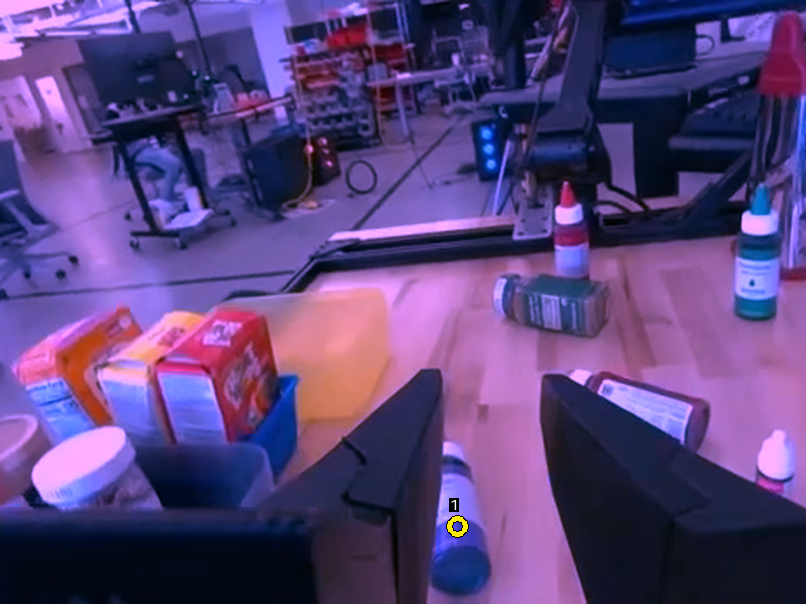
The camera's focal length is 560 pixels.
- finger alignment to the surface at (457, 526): 0.0 centimeters left, 18.7 centimeters down
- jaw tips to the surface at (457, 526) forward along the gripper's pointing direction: 16.9 centimeters
